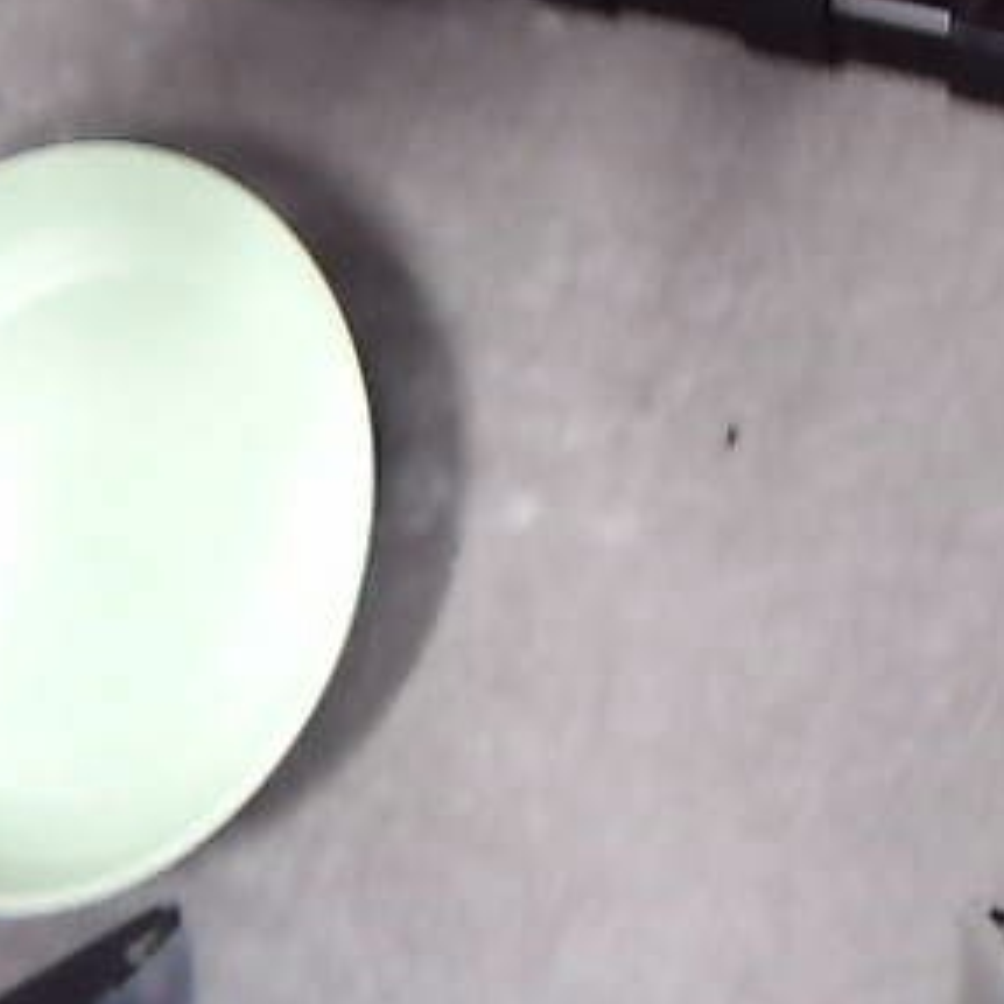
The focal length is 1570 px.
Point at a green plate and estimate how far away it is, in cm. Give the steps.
Pixel: (61, 491)
Edge pixels: (54, 148), (54, 907)
Apparent size = 907 − 148 = 759 px
Real size ≈ 20.2 cm
Distance from the camera = focal length × real size ÷ apparent size = 1570 × 20.2 ÷ 759 = 41.8 cm
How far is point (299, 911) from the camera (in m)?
0.40
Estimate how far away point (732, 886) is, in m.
0.36
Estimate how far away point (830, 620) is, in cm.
35.9
